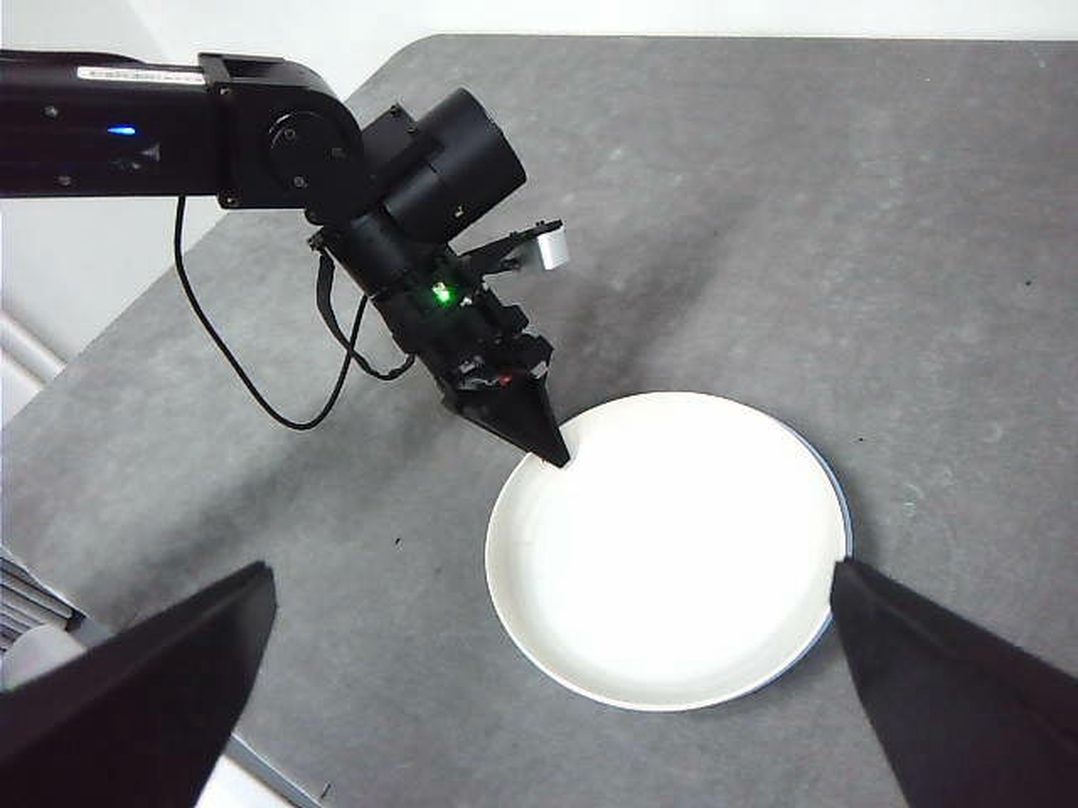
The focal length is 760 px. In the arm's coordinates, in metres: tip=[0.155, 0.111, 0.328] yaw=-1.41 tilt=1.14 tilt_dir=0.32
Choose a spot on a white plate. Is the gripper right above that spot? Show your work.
White plate: pixel (661, 564)
Going straight down, the gripper lands: below the image
Error right in the image ≈ -0.031 m
Error up in the image ≈ 0.170 m
Image right, in the arm's axes = (cos(yaw), sin(yaw)) = (cos(-1.41), sin(-1.41)) = (0.160, -0.987)
Image up, in the arm's axes = (-sin(yaw), cos(yaw)) = (0.987, 0.160)
Move = error right · image right + error up · image up = -0.031 · (0.160, -0.987) + 0.170 · (0.987, 0.160) = (0.163, 0.058) m
Goal = tip + move = (0.155, 0.111) + (0.163, 0.058) = (0.318, 0.169) m
Length of the move = √(0.163² + 0.058²) = 0.173 m
Lined up (within 0.02 m)? 0.173 ≥ 0.02, so no
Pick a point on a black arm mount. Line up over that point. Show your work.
Black arm mount: pixel (248, 130)
Going straight down, the gripper lands: below the image
Error right in the image ≈ -0.150 m
Error up in the image ≈ 0.260 m
Image right, in the arm's axes = (cos(yaw), sin(yaw)) = (cos(-1.41), sin(-1.41)) = (0.160, -0.987)
Image up, in the arm's axes = (-sin(yaw), cos(yaw)) = (0.987, 0.160)
Move = error right · image right + error up · image up = -0.150 · (0.160, -0.987) + 0.260 · (0.987, 0.160) = (0.233, 0.190) m
Goal = tip + move = (0.155, 0.111) + (0.233, 0.190) = (0.388, 0.301) m
Length of the move = √(0.233² + 0.190²) = 0.301 m
Lined up to begin with (within 0.02 m)? 0.301 ≥ 0.02, so no
